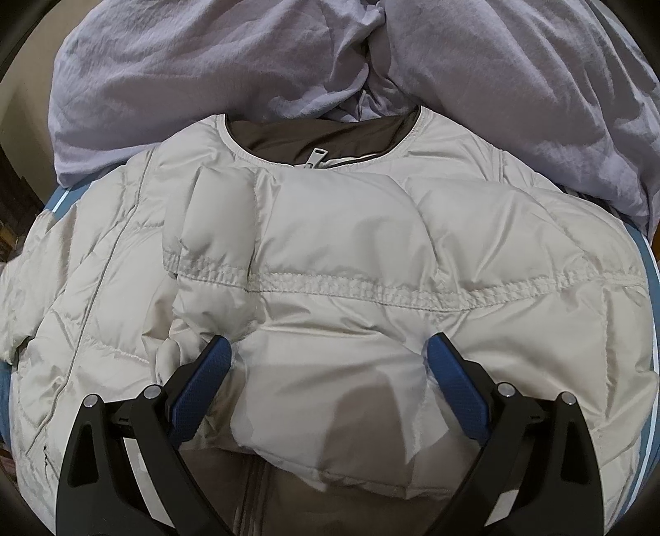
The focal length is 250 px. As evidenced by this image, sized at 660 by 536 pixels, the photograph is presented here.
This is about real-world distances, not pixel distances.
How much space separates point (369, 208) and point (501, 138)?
0.655 ft

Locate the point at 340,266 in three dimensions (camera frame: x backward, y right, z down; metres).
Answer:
(-0.108, 0.005, -0.001)

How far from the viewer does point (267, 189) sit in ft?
0.408

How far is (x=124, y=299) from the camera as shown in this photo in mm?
121

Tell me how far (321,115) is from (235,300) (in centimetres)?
22.4

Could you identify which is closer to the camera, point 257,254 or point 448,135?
point 257,254

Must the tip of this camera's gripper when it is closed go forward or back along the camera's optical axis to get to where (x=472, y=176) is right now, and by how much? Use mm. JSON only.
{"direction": "forward", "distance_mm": 38}

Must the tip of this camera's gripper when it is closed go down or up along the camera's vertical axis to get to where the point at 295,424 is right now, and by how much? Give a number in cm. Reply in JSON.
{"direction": "down", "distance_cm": 2.3}

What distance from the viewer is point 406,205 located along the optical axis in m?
0.122

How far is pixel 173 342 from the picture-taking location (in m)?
0.093

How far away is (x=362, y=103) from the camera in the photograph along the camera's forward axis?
0.232 metres

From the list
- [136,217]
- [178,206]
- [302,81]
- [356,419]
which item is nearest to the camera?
[356,419]

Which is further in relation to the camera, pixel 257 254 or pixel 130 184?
pixel 130 184

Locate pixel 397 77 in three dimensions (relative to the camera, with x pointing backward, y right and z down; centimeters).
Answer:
(-19.5, 6.8, -19.0)

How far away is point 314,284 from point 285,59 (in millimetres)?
225

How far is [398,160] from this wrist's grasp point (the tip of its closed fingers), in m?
0.140

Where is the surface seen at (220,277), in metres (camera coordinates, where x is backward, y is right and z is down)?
(-0.101, -0.046, 0.004)

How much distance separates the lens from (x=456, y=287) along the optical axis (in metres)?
0.109

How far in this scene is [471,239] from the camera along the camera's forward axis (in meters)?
0.110

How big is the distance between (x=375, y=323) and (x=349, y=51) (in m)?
0.252

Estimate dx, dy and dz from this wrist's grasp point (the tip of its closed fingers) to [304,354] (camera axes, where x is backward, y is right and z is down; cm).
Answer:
(3.0, -1.1, -0.1)

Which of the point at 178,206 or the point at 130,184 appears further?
the point at 130,184

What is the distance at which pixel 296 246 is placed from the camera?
11.1cm

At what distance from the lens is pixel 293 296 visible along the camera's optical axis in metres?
0.108

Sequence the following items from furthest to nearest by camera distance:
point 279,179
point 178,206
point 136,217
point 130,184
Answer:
1. point 130,184
2. point 136,217
3. point 279,179
4. point 178,206

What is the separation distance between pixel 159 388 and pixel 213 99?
0.869 ft

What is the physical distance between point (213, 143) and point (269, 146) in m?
0.053
